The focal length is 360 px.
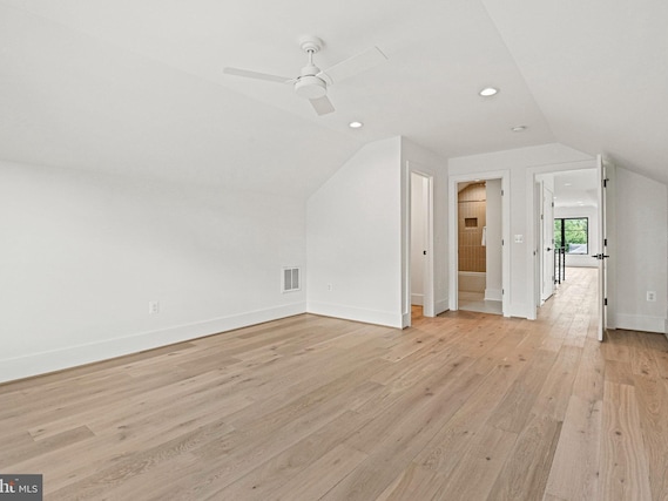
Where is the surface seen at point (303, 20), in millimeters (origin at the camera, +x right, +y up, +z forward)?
(-180, 1362, 2140)

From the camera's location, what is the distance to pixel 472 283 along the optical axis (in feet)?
24.6

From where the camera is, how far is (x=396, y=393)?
8.68 feet

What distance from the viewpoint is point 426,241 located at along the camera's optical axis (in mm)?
5340

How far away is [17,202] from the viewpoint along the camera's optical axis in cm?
298

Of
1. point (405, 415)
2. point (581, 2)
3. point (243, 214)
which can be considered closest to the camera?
point (581, 2)

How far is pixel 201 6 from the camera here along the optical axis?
6.61 feet

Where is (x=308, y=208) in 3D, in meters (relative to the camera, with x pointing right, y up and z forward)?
(-0.39, 0.65, 5.56)

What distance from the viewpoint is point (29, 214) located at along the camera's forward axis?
304 centimetres

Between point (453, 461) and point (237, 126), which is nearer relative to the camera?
point (453, 461)

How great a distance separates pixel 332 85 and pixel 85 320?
10.0 ft

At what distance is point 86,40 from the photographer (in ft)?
7.57

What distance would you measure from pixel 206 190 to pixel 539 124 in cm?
389

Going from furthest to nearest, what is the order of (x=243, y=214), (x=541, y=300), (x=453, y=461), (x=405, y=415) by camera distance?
1. (x=541, y=300)
2. (x=243, y=214)
3. (x=405, y=415)
4. (x=453, y=461)

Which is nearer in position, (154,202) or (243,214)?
(154,202)

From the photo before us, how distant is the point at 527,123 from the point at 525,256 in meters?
1.94

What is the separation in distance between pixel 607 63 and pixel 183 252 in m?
3.96

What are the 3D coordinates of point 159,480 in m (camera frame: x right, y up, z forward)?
(-0.82, -1.08, 1.71)

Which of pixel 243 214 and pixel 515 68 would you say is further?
pixel 243 214

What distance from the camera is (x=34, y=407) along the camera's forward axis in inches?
97.8

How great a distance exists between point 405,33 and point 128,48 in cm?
185

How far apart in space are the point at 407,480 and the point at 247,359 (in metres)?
2.10

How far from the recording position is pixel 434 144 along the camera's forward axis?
4.88 meters
